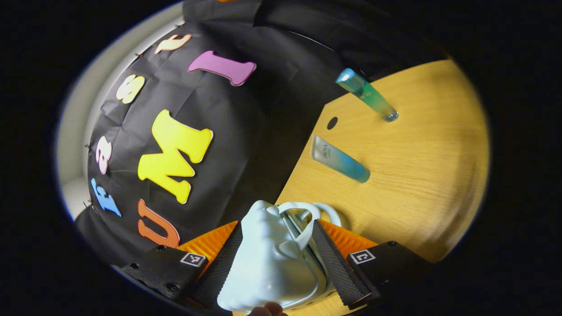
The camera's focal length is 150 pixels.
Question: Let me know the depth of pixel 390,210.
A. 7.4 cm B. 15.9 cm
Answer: B. 15.9 cm

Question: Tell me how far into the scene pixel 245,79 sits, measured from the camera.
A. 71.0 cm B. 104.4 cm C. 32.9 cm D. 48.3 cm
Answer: D. 48.3 cm

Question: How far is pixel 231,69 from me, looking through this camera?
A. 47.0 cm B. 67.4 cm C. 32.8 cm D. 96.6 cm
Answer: A. 47.0 cm

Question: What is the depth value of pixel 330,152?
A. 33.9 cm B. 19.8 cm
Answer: B. 19.8 cm

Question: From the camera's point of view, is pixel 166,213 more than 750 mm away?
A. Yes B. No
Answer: B. No

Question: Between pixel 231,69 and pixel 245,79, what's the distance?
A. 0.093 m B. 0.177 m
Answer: A. 0.093 m

